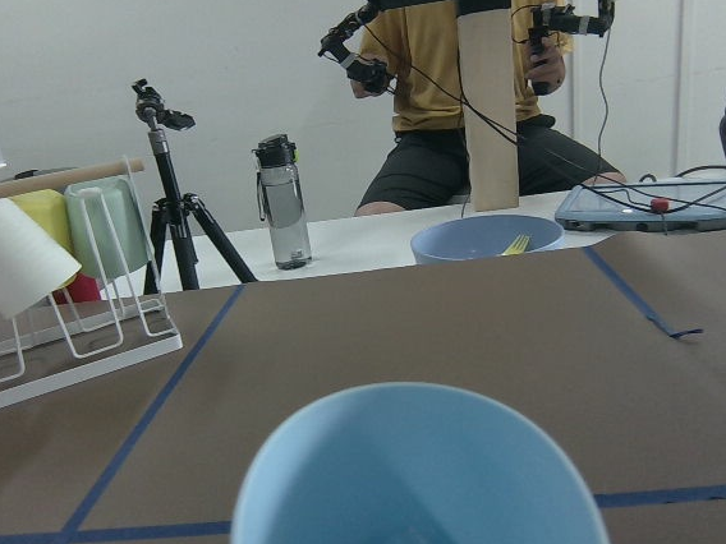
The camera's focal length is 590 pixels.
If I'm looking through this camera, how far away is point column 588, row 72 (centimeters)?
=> Somewhere near 240.1 cm.
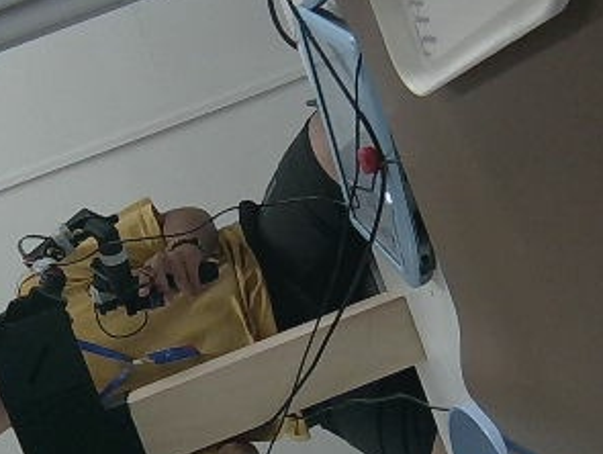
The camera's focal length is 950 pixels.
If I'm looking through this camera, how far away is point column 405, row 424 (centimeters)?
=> Somewhere near 147.8 cm.
